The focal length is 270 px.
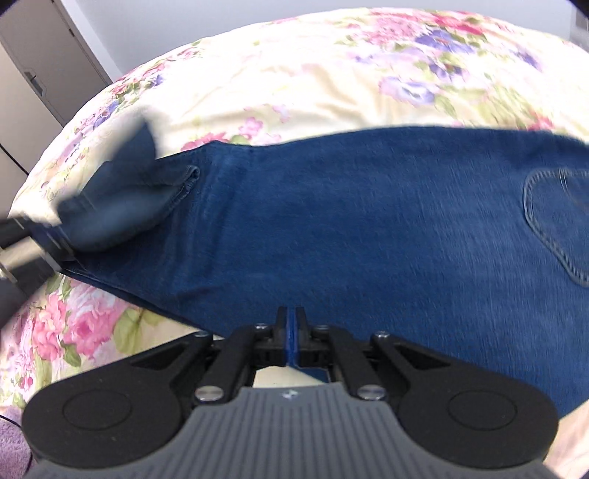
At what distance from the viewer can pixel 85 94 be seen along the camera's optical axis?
174.3 cm

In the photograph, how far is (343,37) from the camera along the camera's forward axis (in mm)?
399

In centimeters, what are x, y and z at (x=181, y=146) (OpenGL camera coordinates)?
(-15.2, 13.9, -33.9)

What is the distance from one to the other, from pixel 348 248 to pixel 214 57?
0.574 m

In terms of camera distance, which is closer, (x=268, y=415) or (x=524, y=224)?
(x=268, y=415)

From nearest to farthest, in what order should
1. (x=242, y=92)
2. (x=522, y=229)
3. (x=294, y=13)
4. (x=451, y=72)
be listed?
(x=522, y=229) < (x=451, y=72) < (x=242, y=92) < (x=294, y=13)

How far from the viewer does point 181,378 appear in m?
0.064

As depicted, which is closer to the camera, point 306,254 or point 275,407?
point 275,407

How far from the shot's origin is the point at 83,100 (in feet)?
5.721

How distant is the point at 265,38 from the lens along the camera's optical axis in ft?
1.599

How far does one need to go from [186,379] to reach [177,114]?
44.0cm

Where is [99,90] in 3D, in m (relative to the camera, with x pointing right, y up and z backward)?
(-1.903, 1.551, -1.873)

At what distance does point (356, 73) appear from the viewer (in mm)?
311

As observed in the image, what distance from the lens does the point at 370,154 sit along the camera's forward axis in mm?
234

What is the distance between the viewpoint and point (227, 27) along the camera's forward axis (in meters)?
1.484

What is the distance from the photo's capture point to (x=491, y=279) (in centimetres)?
14.9

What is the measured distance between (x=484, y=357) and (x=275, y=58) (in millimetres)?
518

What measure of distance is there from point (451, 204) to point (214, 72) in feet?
1.605

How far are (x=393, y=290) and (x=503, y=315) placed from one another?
0.265 feet

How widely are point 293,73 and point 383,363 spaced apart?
0.413m

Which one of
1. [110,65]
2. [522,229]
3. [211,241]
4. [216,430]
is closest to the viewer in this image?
[216,430]

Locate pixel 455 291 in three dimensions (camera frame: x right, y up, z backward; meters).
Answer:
(0.106, -0.029, -0.155)

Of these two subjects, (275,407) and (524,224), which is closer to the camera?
(275,407)
